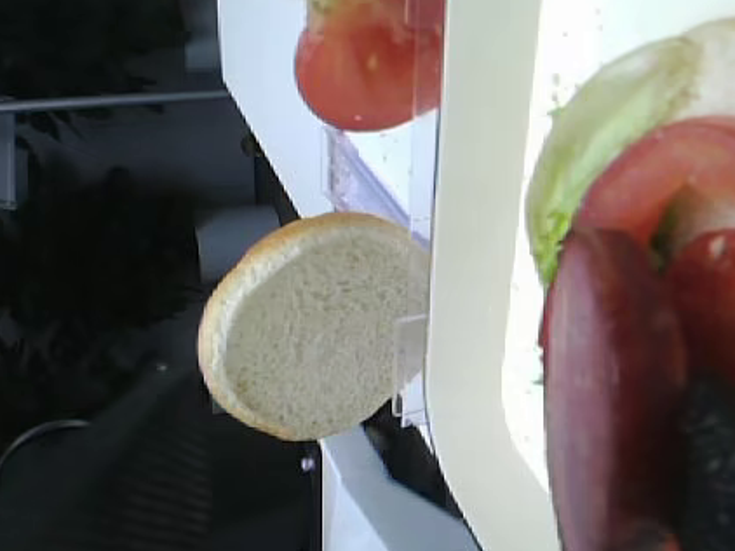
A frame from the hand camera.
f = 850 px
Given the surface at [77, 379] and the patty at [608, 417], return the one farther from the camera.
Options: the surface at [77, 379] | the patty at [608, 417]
the surface at [77, 379]
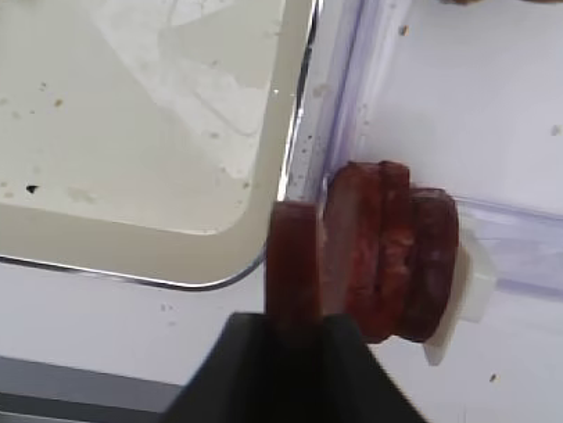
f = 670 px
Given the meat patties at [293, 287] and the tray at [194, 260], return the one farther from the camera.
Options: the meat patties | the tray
the tray
